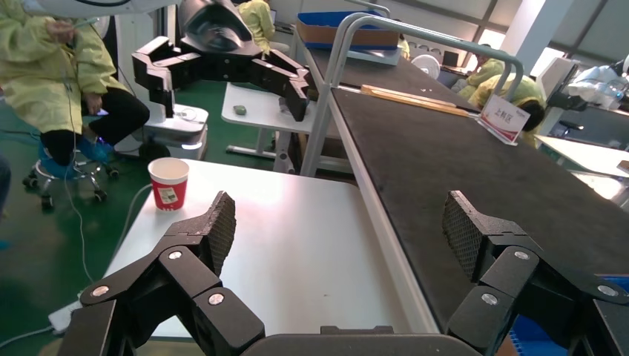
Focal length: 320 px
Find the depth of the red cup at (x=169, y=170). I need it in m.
0.656
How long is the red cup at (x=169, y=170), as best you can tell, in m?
0.113
